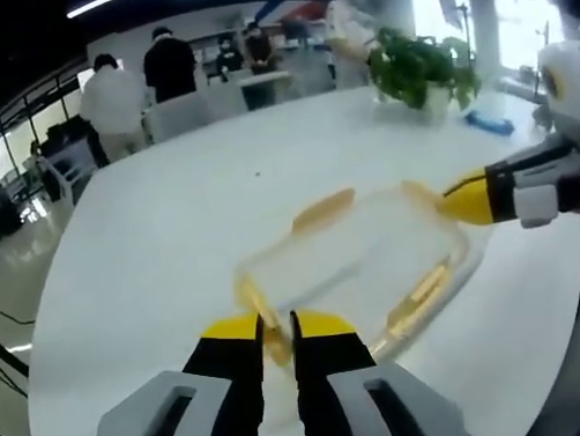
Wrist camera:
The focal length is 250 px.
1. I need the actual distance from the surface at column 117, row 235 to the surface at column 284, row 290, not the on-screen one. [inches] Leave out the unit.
13.9
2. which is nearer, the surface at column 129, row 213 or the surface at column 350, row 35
surface at column 129, row 213
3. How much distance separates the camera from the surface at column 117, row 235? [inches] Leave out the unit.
15.1
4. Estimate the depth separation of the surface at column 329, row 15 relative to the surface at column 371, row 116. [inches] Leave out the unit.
13.1
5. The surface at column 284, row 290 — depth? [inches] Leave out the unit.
9.8
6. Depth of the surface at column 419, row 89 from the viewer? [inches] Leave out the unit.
22.2
